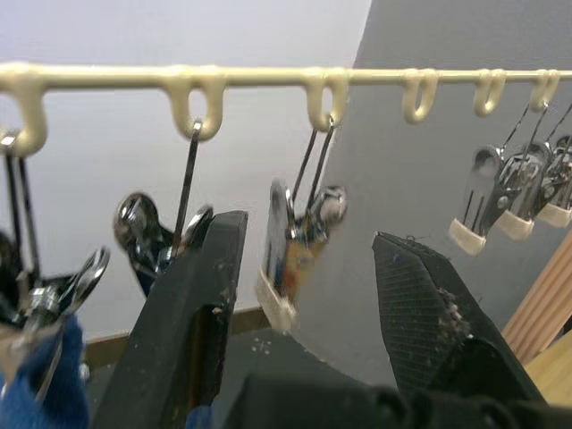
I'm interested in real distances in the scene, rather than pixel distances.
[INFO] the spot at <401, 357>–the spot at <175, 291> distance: 52 millimetres
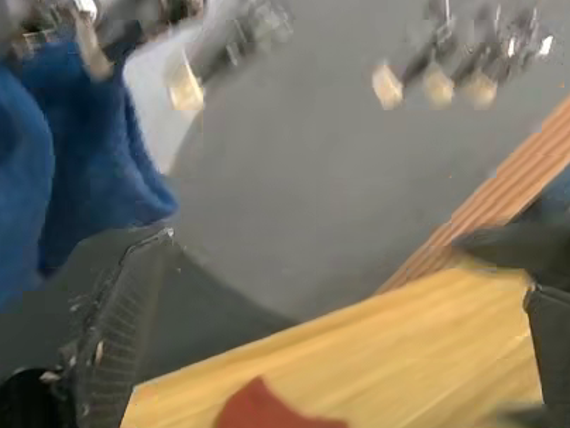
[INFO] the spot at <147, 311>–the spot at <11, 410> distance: 31 millimetres
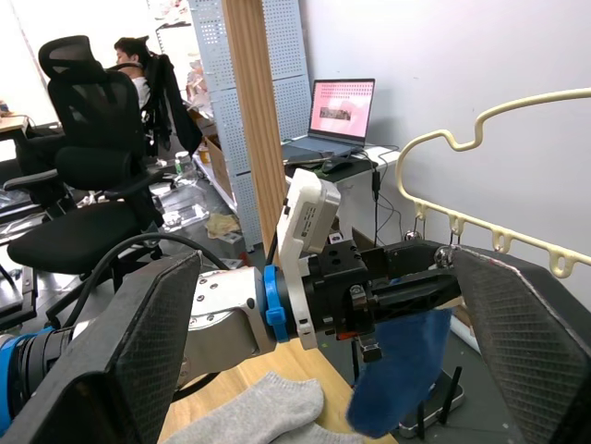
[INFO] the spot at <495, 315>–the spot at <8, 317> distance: 2031 millimetres
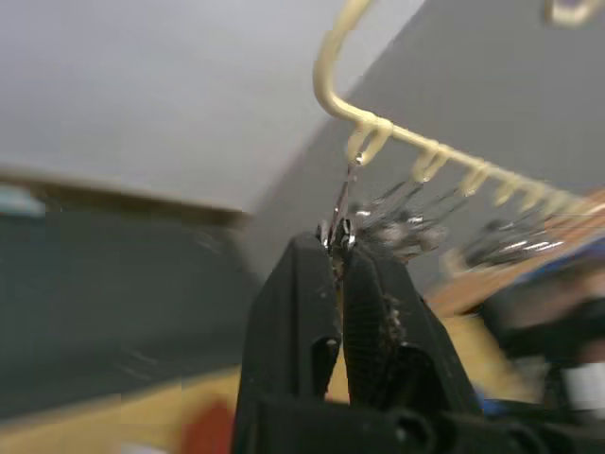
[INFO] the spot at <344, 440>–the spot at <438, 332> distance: 29 millimetres
